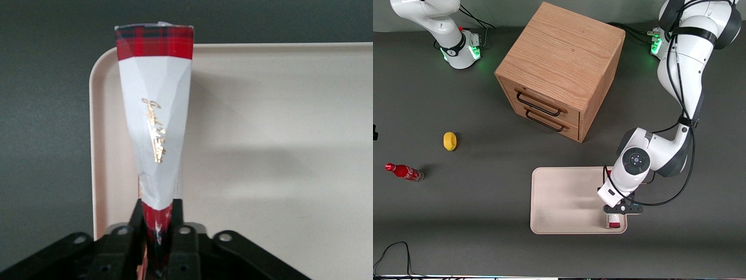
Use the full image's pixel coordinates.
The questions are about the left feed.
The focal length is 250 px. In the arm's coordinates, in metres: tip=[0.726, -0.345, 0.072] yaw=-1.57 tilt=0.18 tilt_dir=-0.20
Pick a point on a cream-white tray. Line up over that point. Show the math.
Cream-white tray: at (274, 141)
Where the gripper would land: (156, 210)
Gap right in the picture ≈ 0.108 m
Gap up in the picture ≈ 0.043 m
Picture right, in the arm's axes = (cos(yaw), sin(yaw)) = (cos(-1.57), sin(-1.57)) = (0.001, -1.000)
Picture up, in the arm's axes = (-sin(yaw), cos(yaw)) = (1.000, 0.001)
Move = gap right × picture right + gap up × picture up = 0.108 × (0.001, -1.000) + 0.043 × (1.000, 0.001) = (0.043, -0.108) m
Target = tip + move = (0.726, -0.345) + (0.043, -0.108) = (0.769, -0.453) m
Length of the move = √(0.043² + (-0.108)²) = 0.116 m
Lined up already (within 0.02 m)? 0.116 ≥ 0.02, so no
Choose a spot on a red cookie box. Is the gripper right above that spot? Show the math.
Red cookie box: at (154, 121)
Where the gripper would land: (156, 210)
Gap right in the picture ≈ 0.001 m
Gap up in the picture ≈ 0.056 m
Picture right, in the arm's axes = (cos(yaw), sin(yaw)) = (cos(-1.57), sin(-1.57)) = (0.001, -1.000)
Picture up, in the arm's axes = (-sin(yaw), cos(yaw)) = (1.000, 0.001)
Move = gap right × picture right + gap up × picture up = 0.001 × (0.001, -1.000) + 0.056 × (1.000, 0.001) = (0.056, -0.001) m
Target = tip + move = (0.726, -0.345) + (0.056, -0.001) = (0.782, -0.346) m
Length of the move = √(0.056² + (-0.001)²) = 0.056 m
Lined up (within 0.02 m)? 0.056 ≥ 0.02, so no
